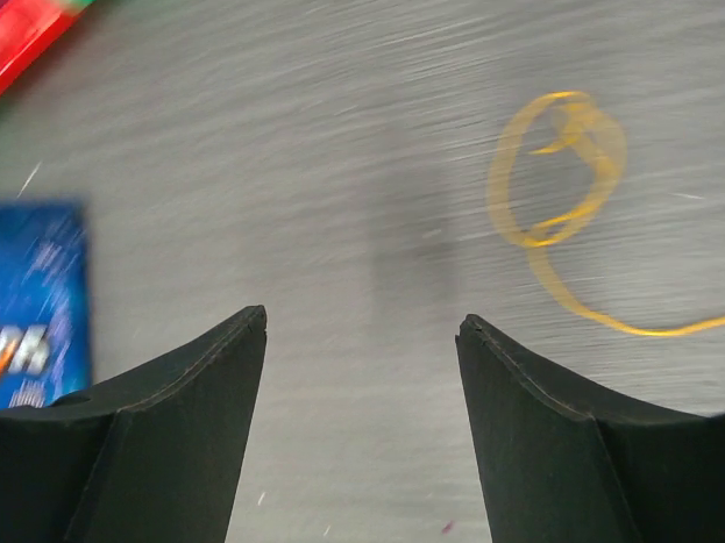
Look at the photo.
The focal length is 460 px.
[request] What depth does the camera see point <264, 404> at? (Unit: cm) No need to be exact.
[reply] The camera is 30 cm from point <264, 404>.
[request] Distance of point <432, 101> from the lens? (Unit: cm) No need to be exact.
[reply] Maybe 26 cm.
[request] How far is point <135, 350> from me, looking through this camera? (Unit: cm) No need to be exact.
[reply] Depth: 33 cm.
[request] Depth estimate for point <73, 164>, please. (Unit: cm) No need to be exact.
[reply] 33 cm from the camera.
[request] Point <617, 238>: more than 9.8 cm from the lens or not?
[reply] Yes.
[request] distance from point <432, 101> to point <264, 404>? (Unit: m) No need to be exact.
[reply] Estimated: 0.22 m.
